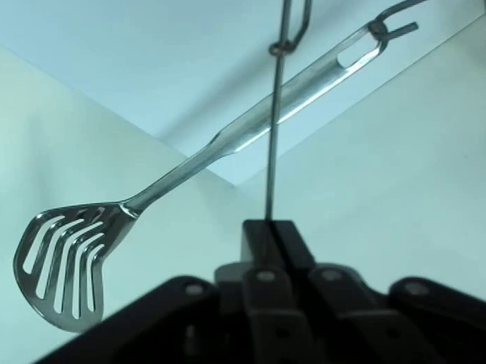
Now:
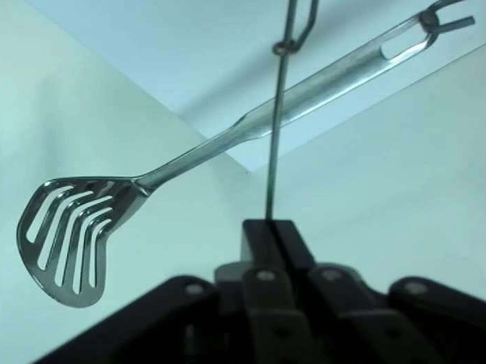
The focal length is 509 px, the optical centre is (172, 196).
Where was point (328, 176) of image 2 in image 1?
[310, 182]
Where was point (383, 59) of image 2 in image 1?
[341, 68]
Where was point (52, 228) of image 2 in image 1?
[47, 258]
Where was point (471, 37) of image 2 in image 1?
[428, 38]
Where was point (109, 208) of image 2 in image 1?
[101, 234]
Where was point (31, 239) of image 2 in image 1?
[28, 270]
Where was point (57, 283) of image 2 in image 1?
[57, 310]
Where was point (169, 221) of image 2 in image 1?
[162, 241]
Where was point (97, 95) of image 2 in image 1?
[82, 127]
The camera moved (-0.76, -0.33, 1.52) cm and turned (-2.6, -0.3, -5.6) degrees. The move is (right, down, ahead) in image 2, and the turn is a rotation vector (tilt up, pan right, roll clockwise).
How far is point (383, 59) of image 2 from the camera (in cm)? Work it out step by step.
Match in image 1: (341, 68)
Lens distortion: small
Without the rotation = (341, 68) rotated by (2.6, 0.3, 5.6) degrees = (359, 60)
Parallax in x = 359 - 383 = -24 px
Pixels from centre = 359 - 172 = 187 px
Depth = (focal length × move right - pixels from centre × move ahead) / parallax = (509 × (-0.76) - 187 × 1.52) / (-24) = (-386.84 - 284.24) / (-24) = -671.08 / (-24) = 28.0 cm
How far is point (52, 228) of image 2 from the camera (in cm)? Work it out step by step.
Match in image 1: (47, 258)
Lens distortion: small
Without the rotation = (47, 258) rotated by (2.6, 0.3, 5.6) degrees = (46, 222)
Parallax in x = 46 - 52 = -6 px, too small to triangulate
Estimated depth ≈ 36.0 cm
